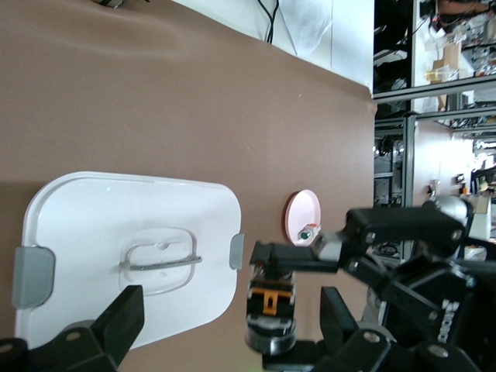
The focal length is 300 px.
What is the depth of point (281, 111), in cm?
86.5
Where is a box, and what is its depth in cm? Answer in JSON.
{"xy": [92, 224], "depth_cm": 36.2}
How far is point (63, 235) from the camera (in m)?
0.340
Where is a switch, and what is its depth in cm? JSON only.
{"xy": [271, 298], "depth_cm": 27.5}
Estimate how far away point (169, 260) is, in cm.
44.5
